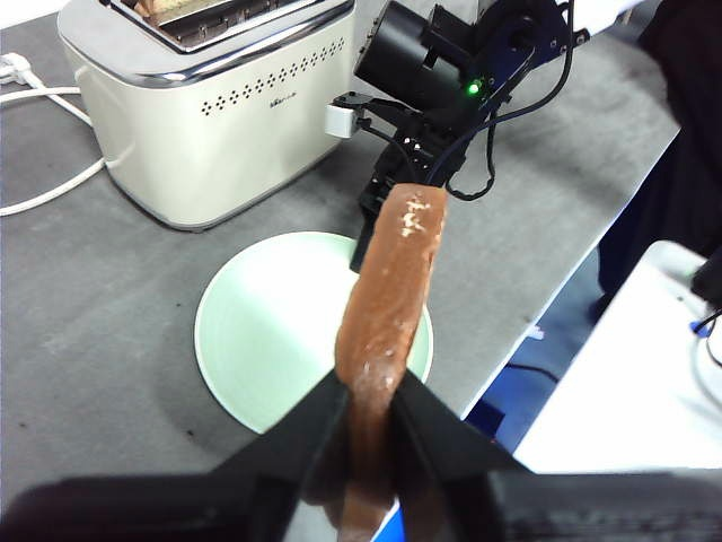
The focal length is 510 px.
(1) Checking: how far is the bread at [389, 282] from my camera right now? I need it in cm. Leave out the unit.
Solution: 11.5
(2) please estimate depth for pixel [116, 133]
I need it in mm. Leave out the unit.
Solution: 443
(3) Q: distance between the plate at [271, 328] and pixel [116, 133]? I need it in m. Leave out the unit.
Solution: 0.214
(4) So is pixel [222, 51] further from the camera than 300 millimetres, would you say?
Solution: yes
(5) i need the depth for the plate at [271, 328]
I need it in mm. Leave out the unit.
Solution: 465
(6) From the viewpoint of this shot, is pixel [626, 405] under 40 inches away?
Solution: yes
